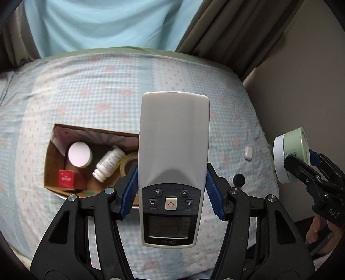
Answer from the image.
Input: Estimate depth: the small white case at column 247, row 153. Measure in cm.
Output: 51.0 cm or so.
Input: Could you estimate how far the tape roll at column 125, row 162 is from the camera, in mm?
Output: The camera is 335 mm from the tape roll at column 125, row 162.
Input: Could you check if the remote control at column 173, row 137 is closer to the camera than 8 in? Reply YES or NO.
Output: YES
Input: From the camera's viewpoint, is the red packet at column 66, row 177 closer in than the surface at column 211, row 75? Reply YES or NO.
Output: YES
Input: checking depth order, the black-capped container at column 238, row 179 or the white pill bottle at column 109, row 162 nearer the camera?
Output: The white pill bottle, it seems.
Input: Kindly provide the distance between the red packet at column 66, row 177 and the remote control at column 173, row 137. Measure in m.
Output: About 0.278 m, straight-line.
